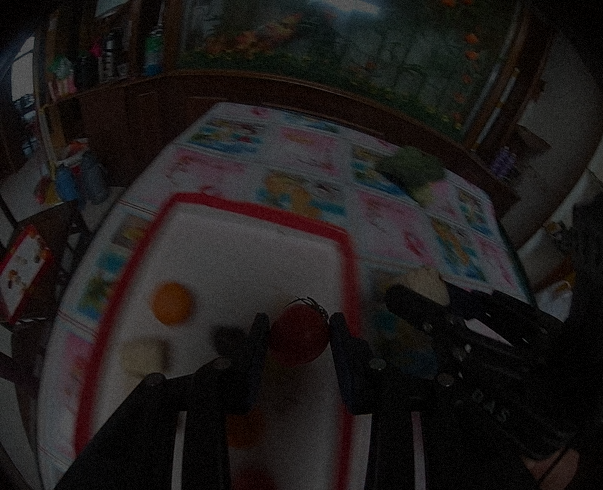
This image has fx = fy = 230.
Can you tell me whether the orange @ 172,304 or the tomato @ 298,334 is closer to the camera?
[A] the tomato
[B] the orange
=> [A] the tomato
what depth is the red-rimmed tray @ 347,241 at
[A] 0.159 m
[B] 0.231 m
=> [B] 0.231 m
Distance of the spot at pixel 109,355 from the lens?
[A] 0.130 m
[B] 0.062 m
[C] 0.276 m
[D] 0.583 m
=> [A] 0.130 m
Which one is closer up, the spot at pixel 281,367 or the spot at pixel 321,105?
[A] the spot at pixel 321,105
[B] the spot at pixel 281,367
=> [B] the spot at pixel 281,367
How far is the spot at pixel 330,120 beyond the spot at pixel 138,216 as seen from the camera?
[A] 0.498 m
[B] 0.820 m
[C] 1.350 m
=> [B] 0.820 m
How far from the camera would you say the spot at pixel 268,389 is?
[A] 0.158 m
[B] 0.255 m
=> [A] 0.158 m
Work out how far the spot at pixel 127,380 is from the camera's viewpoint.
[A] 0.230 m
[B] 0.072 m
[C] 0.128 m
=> [C] 0.128 m
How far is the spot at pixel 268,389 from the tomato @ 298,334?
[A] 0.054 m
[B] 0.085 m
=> [B] 0.085 m
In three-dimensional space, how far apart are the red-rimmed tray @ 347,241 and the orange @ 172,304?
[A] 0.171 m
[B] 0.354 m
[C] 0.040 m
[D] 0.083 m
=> [A] 0.171 m
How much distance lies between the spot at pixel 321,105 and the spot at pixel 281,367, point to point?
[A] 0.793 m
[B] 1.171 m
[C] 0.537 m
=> [B] 1.171 m
